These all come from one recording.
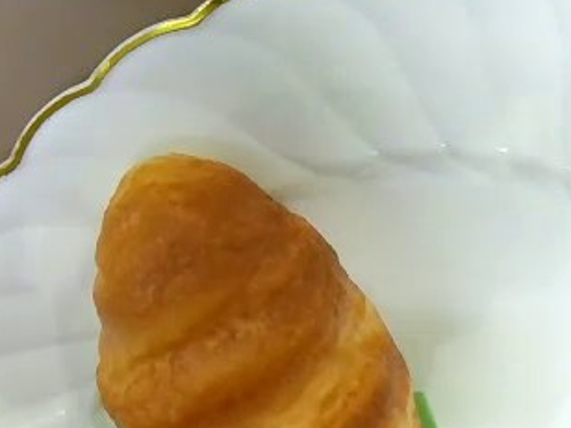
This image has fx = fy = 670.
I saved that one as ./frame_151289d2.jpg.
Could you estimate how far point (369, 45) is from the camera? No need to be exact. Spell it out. one hundred eight millimetres
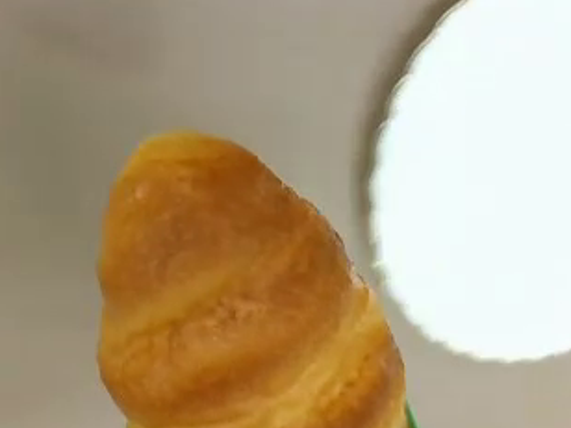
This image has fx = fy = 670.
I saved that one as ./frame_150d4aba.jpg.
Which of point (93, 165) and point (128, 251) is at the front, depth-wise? point (128, 251)
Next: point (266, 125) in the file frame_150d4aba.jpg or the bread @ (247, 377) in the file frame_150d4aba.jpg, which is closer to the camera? the bread @ (247, 377) in the file frame_150d4aba.jpg
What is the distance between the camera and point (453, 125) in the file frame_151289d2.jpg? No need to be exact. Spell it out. one hundred seventeen millimetres
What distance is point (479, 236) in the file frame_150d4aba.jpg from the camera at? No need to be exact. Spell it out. three hundred fifteen millimetres
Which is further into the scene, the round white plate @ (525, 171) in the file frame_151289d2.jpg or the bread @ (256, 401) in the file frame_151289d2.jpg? the round white plate
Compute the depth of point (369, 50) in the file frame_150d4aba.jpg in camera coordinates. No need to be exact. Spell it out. two hundred seventy-one millimetres
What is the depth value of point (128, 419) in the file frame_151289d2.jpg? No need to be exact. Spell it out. one hundred two millimetres
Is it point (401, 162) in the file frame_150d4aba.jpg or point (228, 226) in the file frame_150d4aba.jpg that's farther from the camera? point (401, 162) in the file frame_150d4aba.jpg
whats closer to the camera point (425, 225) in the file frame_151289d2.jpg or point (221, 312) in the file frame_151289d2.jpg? point (221, 312) in the file frame_151289d2.jpg
